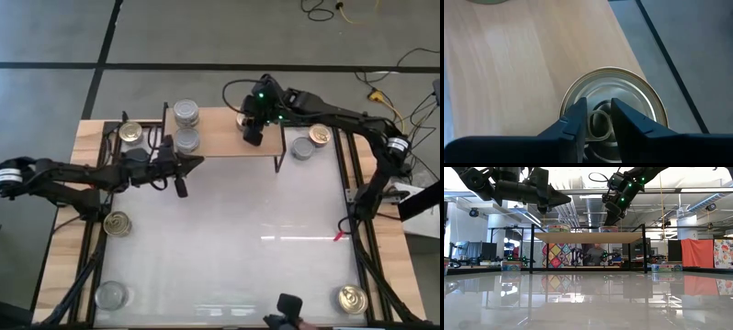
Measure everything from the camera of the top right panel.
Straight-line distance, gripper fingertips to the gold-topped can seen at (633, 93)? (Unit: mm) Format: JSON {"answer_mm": 26}
